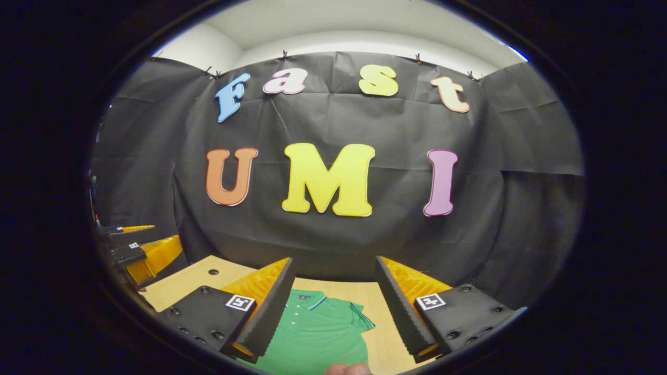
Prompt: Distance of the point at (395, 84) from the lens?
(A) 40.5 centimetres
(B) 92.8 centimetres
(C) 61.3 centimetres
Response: (C) 61.3 centimetres

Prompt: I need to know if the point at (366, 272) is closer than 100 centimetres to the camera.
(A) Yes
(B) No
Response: (A) Yes

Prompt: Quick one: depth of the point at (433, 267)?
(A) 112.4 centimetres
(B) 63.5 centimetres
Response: (B) 63.5 centimetres

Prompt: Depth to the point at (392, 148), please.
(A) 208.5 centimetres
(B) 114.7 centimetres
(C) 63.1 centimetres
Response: (C) 63.1 centimetres

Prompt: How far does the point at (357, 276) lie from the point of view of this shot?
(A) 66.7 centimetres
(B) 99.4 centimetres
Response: (A) 66.7 centimetres

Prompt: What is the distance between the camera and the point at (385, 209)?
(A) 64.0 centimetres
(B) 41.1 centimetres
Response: (A) 64.0 centimetres

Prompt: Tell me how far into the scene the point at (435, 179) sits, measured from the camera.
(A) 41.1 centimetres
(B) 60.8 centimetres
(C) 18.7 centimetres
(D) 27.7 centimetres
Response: (B) 60.8 centimetres

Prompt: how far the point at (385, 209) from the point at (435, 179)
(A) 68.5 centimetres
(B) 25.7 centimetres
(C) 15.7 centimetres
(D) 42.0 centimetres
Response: (B) 25.7 centimetres

